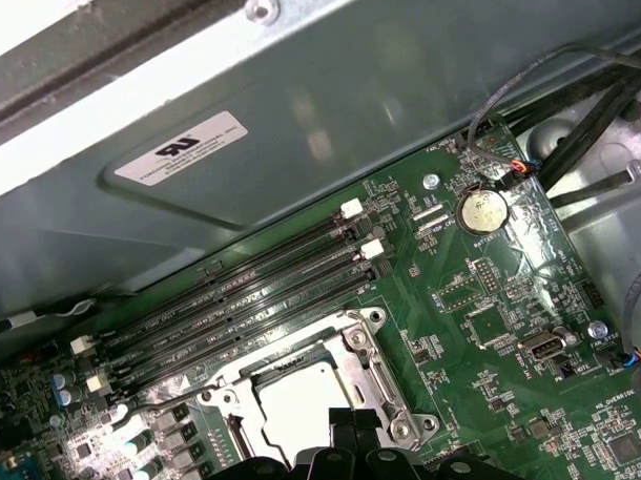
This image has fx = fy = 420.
Can you tell how far the spot at (318, 453) is from the camera? Answer in meters. A rough figure will do. Digits only.
0.11
The coin battery @ (480, 212) and the cpu @ (302, 405): distance? Answer in meters. A rough figure will do. Digits only.
0.12
Tell me: the spot at (470, 446) or the spot at (224, 166), which is nearer the camera?
spot at (224, 166)
How much distance separates the camera from the coin battery @ (480, 212)? Answer in meters. A rough figure will do. Digits only.
0.19
